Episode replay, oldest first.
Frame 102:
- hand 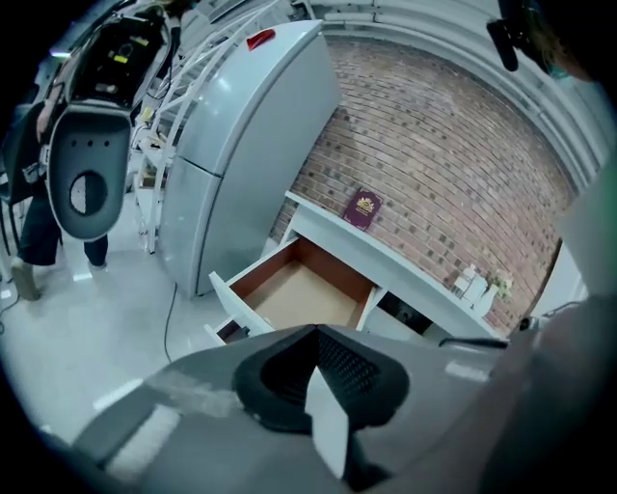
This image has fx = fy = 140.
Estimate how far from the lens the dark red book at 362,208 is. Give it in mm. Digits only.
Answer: 776
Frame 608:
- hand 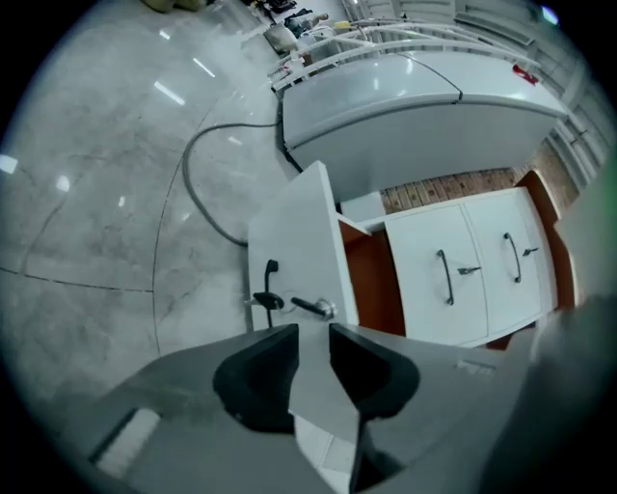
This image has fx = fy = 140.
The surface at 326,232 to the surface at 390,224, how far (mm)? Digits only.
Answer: 247
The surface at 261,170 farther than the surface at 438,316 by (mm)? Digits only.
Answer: 143
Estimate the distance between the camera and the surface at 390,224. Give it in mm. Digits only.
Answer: 300
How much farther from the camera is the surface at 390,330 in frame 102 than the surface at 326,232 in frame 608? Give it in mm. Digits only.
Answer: 596
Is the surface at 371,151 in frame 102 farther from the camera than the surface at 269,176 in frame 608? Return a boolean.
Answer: True
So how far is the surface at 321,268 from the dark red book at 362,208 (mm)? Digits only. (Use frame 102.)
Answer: 495
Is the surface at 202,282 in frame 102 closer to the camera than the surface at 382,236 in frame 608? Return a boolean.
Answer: False
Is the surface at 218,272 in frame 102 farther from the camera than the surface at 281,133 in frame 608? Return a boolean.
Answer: True
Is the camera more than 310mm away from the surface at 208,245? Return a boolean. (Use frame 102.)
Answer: True
